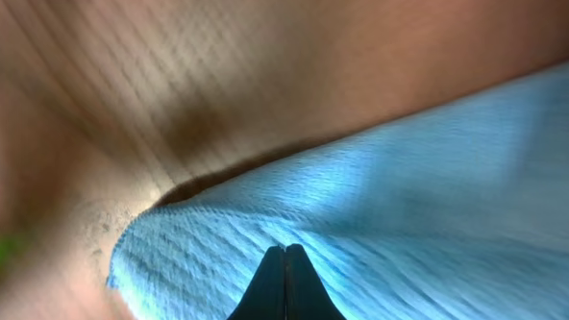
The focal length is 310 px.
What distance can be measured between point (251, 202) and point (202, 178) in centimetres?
2.2

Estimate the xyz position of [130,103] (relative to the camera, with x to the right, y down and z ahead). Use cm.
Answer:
(-5.9, -2.2, 11.7)

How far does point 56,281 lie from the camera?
154mm

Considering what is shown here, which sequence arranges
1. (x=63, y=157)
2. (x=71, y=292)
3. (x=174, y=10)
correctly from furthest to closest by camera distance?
(x=71, y=292)
(x=63, y=157)
(x=174, y=10)

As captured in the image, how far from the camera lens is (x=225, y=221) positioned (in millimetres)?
121

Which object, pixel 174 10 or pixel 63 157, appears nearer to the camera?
pixel 174 10

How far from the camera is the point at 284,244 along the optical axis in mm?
117

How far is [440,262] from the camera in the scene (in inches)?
4.38

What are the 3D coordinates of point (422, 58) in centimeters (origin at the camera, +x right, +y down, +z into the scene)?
(4.2, -3.1, 9.5)

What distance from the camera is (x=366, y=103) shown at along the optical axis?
4.02 inches

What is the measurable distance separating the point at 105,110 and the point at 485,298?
0.157 m

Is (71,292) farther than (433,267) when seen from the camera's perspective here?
Yes

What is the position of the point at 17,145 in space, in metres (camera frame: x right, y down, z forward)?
(-0.116, -0.006, 0.133)

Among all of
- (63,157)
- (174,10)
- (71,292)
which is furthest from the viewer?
(71,292)

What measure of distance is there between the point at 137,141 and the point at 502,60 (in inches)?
5.02

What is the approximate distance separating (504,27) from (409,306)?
0.323 feet

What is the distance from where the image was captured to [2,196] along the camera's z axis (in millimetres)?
143

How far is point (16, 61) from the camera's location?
0.120 m

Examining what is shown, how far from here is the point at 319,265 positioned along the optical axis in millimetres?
118

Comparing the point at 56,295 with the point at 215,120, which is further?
the point at 56,295

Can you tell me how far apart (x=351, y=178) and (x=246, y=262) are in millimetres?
52

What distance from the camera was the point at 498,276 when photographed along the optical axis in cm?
10.9

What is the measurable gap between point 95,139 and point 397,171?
11.7 centimetres
